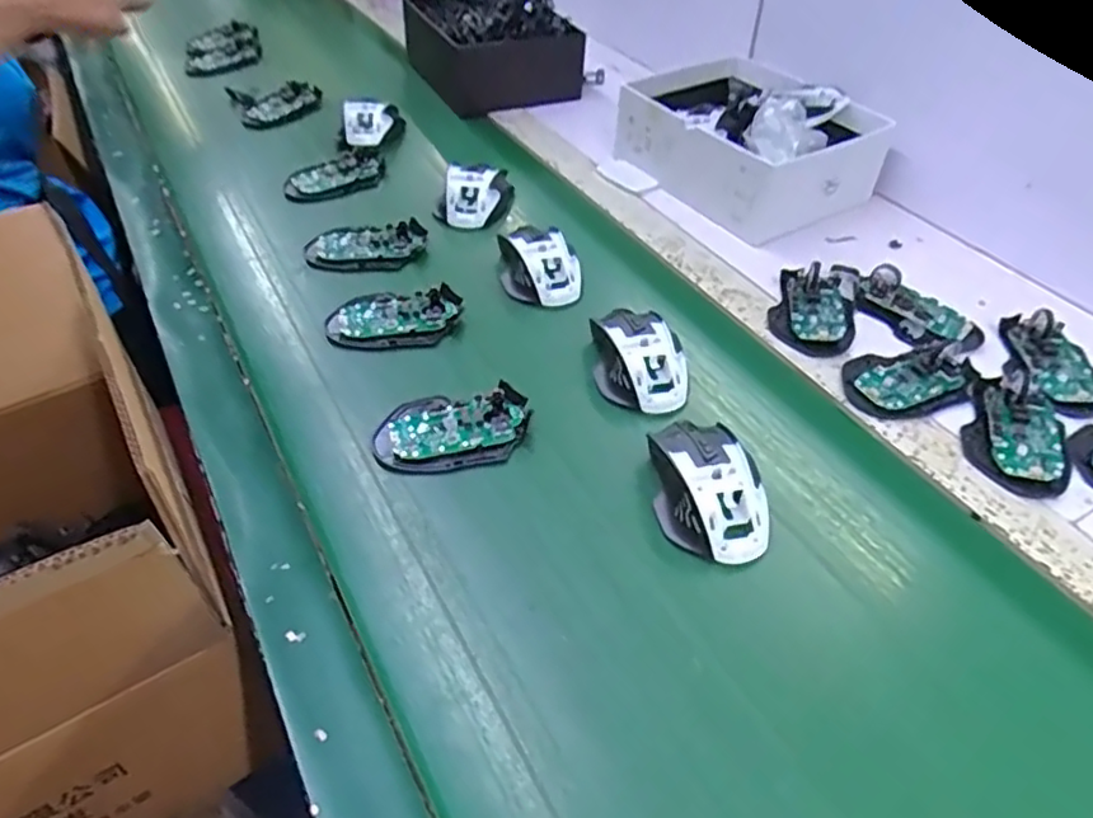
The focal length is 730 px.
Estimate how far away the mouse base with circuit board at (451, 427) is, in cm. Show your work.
Endpoints: (372, 451), (532, 414)
True size ≈ 12.2 cm
Size in the image = √((532 - 372)² + (451 - 414)²) = 164 px
Distance = focal length · true size / size in the image = 730 · 12.2 / 164 = 54.3 cm
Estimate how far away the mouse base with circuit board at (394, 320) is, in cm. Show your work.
Endpoints: (325, 332), (463, 310)
True size ≈ 12.2 cm
Size in the image = √((463 - 325)² + (332 - 310)²) = 140 px
Distance = focal length · true size / size in the image = 730 · 12.2 / 140 = 63.6 cm
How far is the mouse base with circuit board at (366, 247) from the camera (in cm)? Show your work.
Endpoints: (304, 258), (427, 240)
True size ≈ 12.3 cm
Size in the image = √((427 - 304)² + (258 - 240)²) = 124 px
Distance = focal length · true size / size in the image = 730 · 12.3 / 124 = 72.4 cm
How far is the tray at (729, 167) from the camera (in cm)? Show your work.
Endpoints: (620, 88), (872, 193)
True size ≈ 30.9 cm
Size in the image = √((872 - 620)² + (193 - 88)²) = 273 px
Distance = focal length · true size / size in the image = 730 · 30.9 / 273 = 82.6 cm
